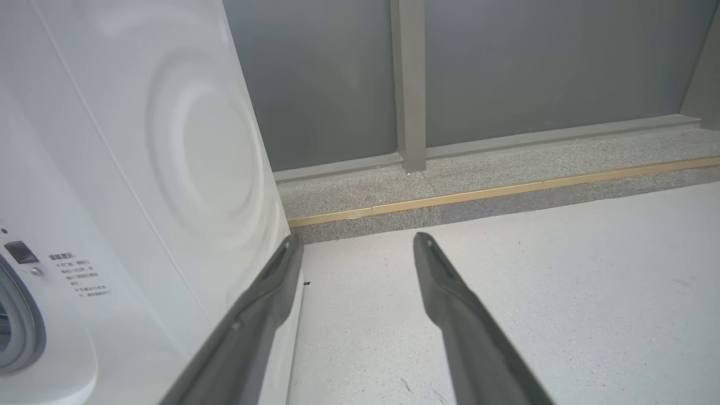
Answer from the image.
[request] Which of the spot at pixel (298, 392) or the spot at pixel (196, 176) is the shorter distance from the camera?
[reply] The spot at pixel (196, 176)
[request] Which one is deeper in the image, the spot at pixel (301, 292) or the spot at pixel (166, 234)?
[reply] The spot at pixel (301, 292)
[request] Length of the straight line joining the spot at pixel (301, 292) and the spot at pixel (512, 190)?
[reply] 83.2 cm
[request] The spot at pixel (88, 50) — depth?
[reply] 21.8 cm
[request] Pick the farther one: the spot at pixel (512, 190) or the spot at pixel (581, 333).
[reply] The spot at pixel (512, 190)
[request] Find the real distance, not the image one, between the spot at pixel (196, 176) and the spot at pixel (581, 333).
[reply] 85.4 cm
[request] The spot at pixel (88, 50) is how far from the spot at pixel (166, 234)?
[reply] 17.4 cm
